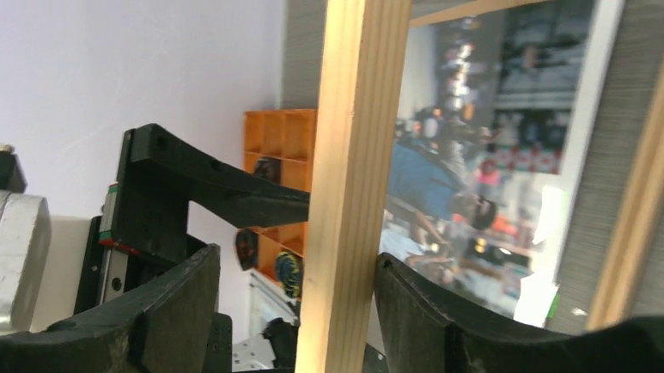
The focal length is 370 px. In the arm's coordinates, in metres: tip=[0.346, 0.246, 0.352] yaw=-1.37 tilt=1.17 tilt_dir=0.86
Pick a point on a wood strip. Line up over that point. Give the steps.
Wood strip: at (366, 32)
Going straight down, the gripper lands at: (594, 218)
Gap right in the picture ~ 0.039 m (measured in the arm's xy plane; from this camera angle, the point appears left of the landing spot)
Gap up in the picture ~ 0.076 m
Picture right, in the arm's axes = (cos(yaw), sin(yaw)) = (cos(-1.37), sin(-1.37)) = (0.199, -0.980)
Picture up, in the arm's axes = (-sin(yaw), cos(yaw)) = (0.980, 0.199)
Move = gap right * picture right + gap up * picture up = 0.039 * (0.199, -0.980) + 0.076 * (0.980, 0.199) = (0.082, -0.023) m
Goal = tip + move = (0.346, 0.246) + (0.082, -0.023) = (0.428, 0.223) m
Distance to move = sqrt(0.082**2 + (-0.023)**2) = 0.085 m
Already lined up (within 0.02 m)? 0.085 >= 0.02, so no
